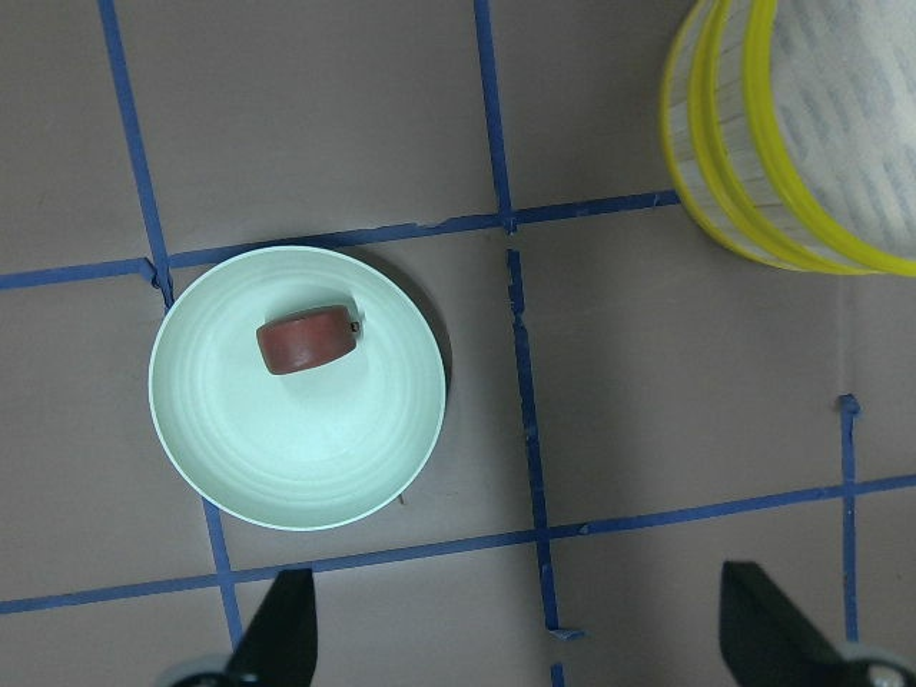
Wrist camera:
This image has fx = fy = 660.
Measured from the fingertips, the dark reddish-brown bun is 29.6 cm away.
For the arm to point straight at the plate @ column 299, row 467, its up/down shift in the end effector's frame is 6.6 cm down.
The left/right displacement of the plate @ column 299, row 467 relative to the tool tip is 13.1 cm to the left.
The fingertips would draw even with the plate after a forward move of 32.0 cm.
